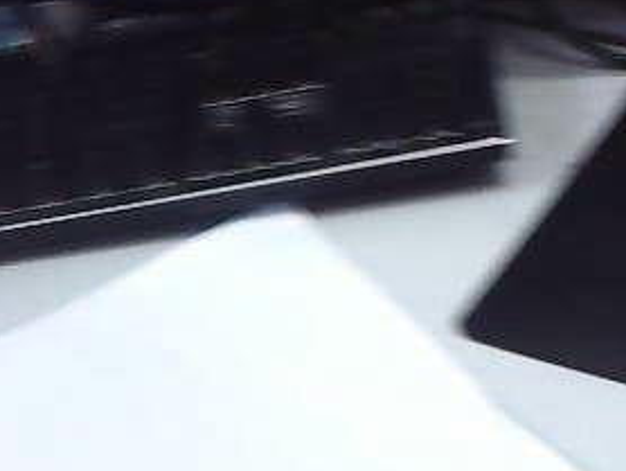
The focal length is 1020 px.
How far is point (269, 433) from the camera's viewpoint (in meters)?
0.360

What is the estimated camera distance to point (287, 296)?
41.9cm

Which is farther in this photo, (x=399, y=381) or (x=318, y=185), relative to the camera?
(x=318, y=185)

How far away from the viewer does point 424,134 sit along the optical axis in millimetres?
435

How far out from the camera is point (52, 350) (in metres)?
0.422

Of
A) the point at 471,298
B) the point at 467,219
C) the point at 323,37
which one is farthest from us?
the point at 323,37

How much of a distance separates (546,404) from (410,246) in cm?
10.8

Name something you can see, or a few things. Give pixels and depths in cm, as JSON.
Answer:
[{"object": "wrinkled paper", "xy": [210, 431], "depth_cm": 36.7}]

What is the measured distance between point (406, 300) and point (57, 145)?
18.2cm

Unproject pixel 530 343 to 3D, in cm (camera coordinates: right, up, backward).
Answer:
(7.9, -3.9, -36.7)

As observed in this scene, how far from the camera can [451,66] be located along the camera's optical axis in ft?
1.502

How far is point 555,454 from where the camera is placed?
326 millimetres

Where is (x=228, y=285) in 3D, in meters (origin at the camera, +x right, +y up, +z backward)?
(-0.035, -0.021, -0.434)

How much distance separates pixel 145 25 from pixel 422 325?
0.815 ft

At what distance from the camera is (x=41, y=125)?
494 mm

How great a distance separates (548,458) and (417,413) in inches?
1.93

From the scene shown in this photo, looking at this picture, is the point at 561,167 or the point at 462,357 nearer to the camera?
the point at 462,357

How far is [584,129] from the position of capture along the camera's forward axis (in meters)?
0.477
